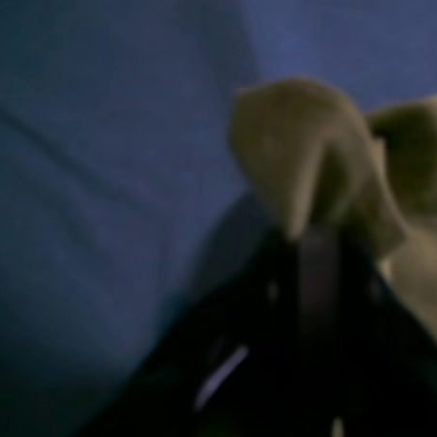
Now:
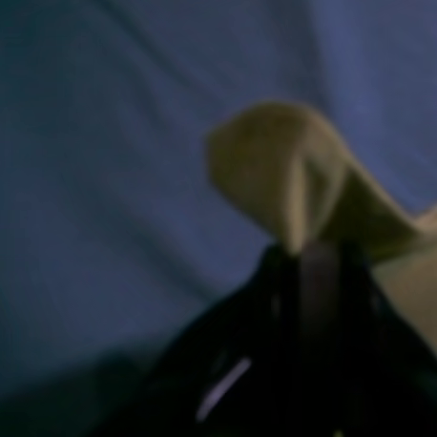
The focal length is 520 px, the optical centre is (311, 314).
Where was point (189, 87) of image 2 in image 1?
[124, 229]
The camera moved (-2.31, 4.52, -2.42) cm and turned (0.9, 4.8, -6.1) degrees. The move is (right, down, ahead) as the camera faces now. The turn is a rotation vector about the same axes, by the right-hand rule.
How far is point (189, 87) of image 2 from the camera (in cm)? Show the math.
Match in image 1: (124, 229)
Lens distortion: small
Corrected for the turn = (124, 229) rotated by (-0.9, -4.8, 6.1) degrees = (84, 212)
Disparity in y = 212 − 87 = 125 px
Pixels from centre = 212 − 314 = -102 px
Depth = (focal length × move down − pixels from centre × move ahead) / disparity = (520 × 4.52 − (-102) × (-2.42)) / 125 = (2350.4 − 246.84) / 125 = 2103.56 / 125 = 16.8 cm
